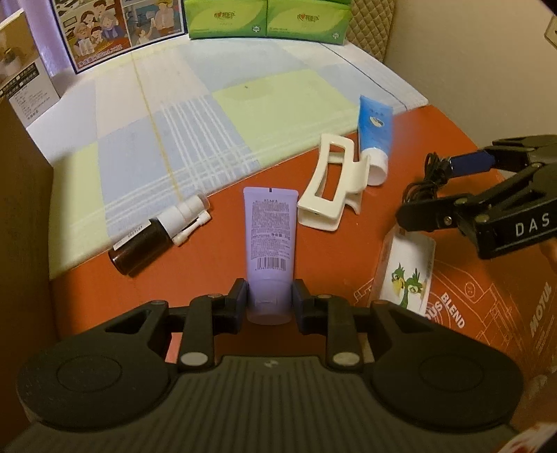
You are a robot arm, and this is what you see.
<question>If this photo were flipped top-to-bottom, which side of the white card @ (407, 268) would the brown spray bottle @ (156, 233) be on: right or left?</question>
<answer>left</answer>
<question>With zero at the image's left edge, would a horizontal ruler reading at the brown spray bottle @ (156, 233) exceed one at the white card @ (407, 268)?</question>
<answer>no</answer>
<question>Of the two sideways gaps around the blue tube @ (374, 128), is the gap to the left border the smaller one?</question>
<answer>no</answer>
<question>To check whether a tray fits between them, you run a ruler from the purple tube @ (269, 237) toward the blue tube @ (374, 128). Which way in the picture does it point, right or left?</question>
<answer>right</answer>
